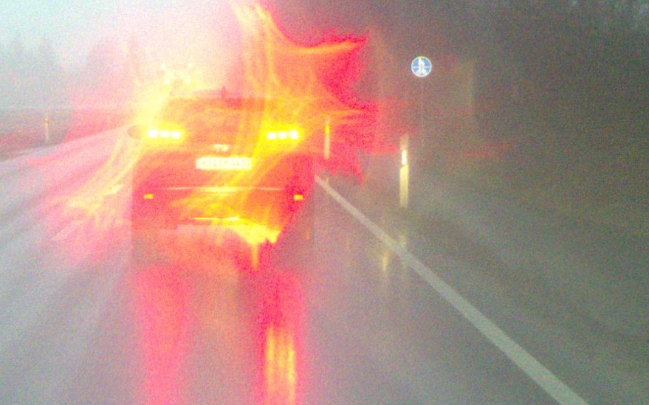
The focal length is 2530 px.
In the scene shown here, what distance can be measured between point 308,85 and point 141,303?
8.19 ft

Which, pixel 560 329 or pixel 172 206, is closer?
pixel 560 329

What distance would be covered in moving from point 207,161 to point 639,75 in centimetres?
2035

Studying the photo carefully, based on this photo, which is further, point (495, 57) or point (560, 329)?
point (495, 57)

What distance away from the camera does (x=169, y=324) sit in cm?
2305

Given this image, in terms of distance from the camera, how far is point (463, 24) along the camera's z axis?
250 ft

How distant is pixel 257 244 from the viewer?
23193mm

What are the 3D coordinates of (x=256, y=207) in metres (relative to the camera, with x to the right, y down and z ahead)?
(-0.62, 0.04, 23.02)

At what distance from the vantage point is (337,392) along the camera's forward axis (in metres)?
23.1

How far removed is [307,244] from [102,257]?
1871mm

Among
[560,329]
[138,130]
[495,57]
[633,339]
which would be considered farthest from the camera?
[495,57]

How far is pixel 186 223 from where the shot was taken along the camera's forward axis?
23.0m

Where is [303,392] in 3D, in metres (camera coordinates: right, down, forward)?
(-0.19, 1.71, 23.00)

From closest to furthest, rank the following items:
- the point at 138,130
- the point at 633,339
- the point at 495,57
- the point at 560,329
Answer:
the point at 633,339
the point at 560,329
the point at 138,130
the point at 495,57

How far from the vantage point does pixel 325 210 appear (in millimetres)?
23098

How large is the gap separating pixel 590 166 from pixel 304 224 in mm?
22447

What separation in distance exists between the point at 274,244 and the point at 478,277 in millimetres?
2013

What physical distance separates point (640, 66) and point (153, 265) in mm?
19048

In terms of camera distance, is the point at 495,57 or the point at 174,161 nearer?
the point at 174,161

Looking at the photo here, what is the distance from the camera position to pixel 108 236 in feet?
75.1

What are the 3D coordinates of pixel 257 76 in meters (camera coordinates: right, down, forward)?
(-0.61, -1.14, 23.07)

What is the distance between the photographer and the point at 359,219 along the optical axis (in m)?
23.1

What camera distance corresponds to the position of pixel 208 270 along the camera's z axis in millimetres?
23130
